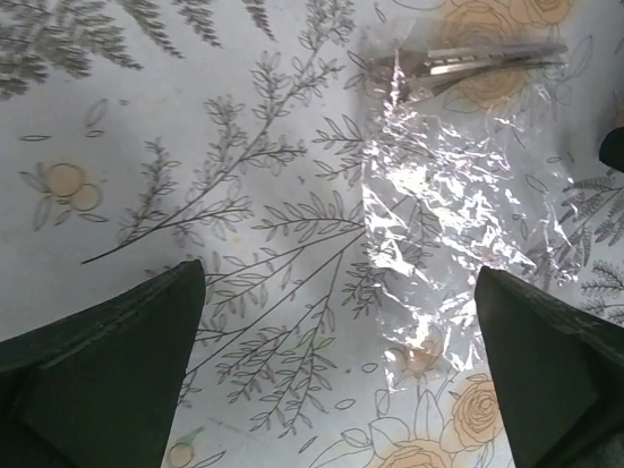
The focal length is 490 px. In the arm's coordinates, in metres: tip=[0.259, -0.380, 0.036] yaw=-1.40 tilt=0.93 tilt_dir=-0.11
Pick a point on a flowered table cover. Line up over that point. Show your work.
Flowered table cover: pixel (114, 83)
Going straight down, the gripper lands at: (317, 273)
Offset right in the image ≈ -0.064 m
Offset up in the image ≈ 0.060 m
Image right, in the arm's axes = (cos(yaw), sin(yaw)) = (cos(-1.40), sin(-1.40)) = (0.170, -0.985)
Image up, in the arm's axes = (-sin(yaw), cos(yaw)) = (0.985, 0.170)
Move = offset right · image right + offset up · image up = -0.064 · (0.170, -0.985) + 0.060 · (0.985, 0.170) = (0.048, 0.073) m
New position = tip + move = (0.259, -0.380) + (0.048, 0.073) = (0.307, -0.307) m
Length of the move = √(0.048² + 0.073²) = 0.087 m
Lined up to begin with (within 0.02 m)? 0.087 ≥ 0.02, so no
